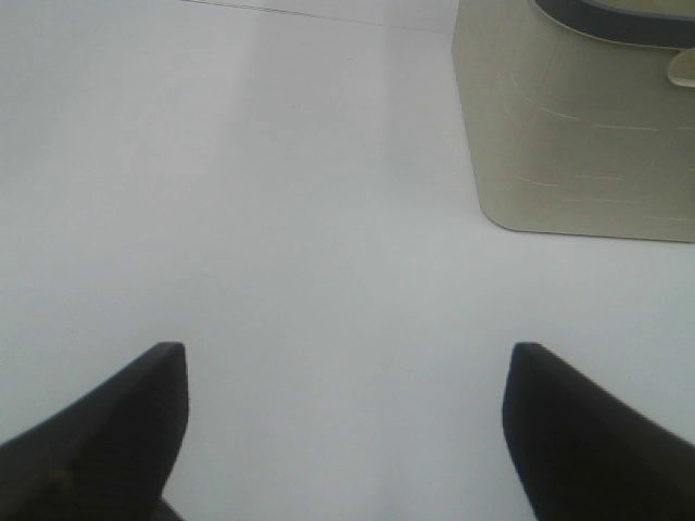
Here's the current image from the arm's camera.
What is the distance between the camera and the bare white table seen at (272, 217)?
=> 43.8 centimetres, roughly.
Please determine whether the spot at (117, 110) is closer to the camera than the spot at (20, 431). True or false?
=> false
What is the true 3D distance from the bare white table seen at (272, 217) to the spot at (425, 386)?
=> 18.0 centimetres or so.
Of the spot at (27, 366) and the spot at (268, 211), which lies nearer to the camera?
=> the spot at (27, 366)
What depth does the camera see the spot at (425, 386) at?
=> Somewhere near 35.6 centimetres.
What's the depth to the spot at (329, 419)?
=> About 33.7 centimetres.
What's the camera depth reading for the spot at (274, 334)?
=> 37.2 centimetres.
